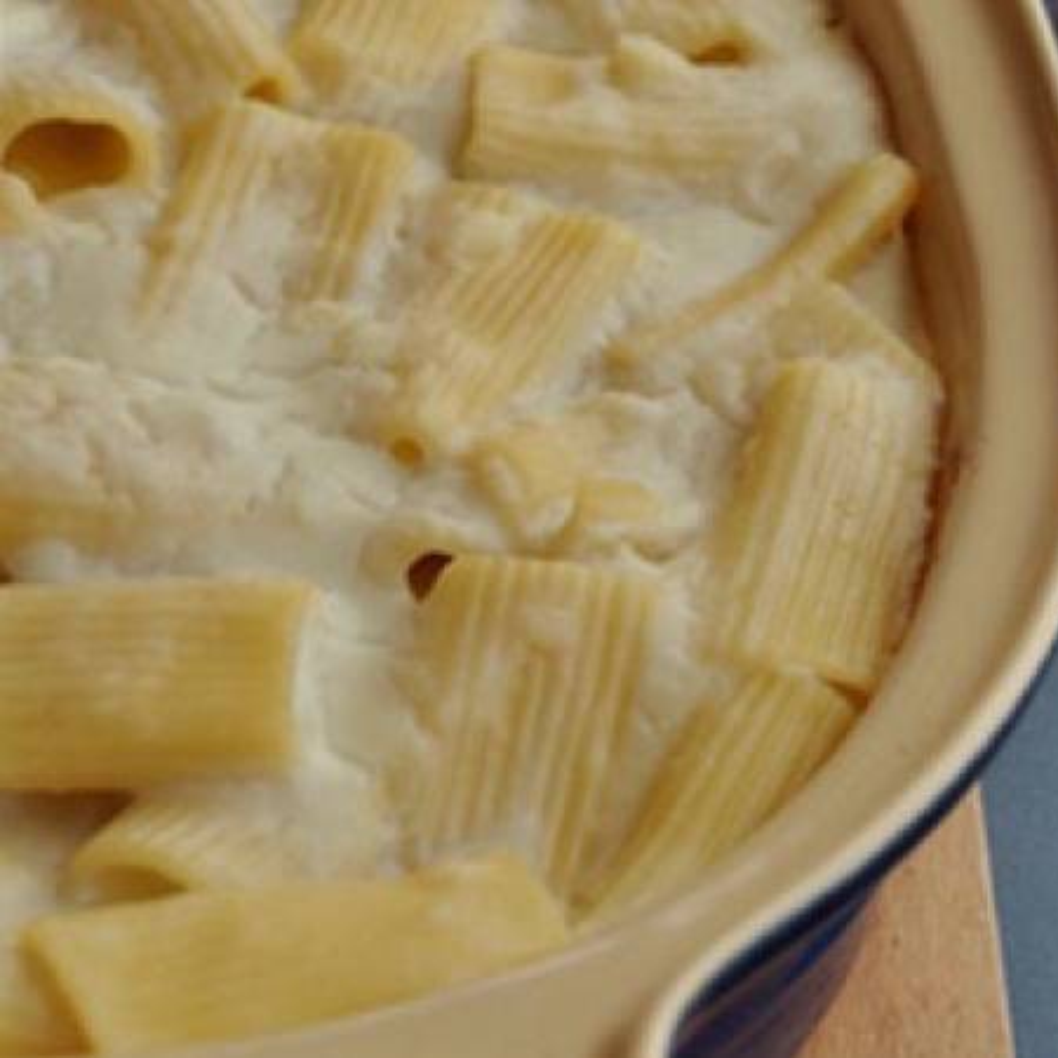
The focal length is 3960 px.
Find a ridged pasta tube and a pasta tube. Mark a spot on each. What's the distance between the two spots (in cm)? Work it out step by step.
Ridged pasta tube: pixel (527, 704), depth ≈ 37.8 cm
Pasta tube: pixel (288, 953), depth ≈ 35.2 cm
Offset across the image ≈ 2.9 cm
Depth offset = 37.8 - 35.2 = 2.6 cm
Straight-line distance = √(offset across the image² + depth offset²) = √(2.9² + 2.6²) = 3.9 cm
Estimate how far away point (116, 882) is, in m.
0.368
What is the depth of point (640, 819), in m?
0.375
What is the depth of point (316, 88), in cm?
43.6
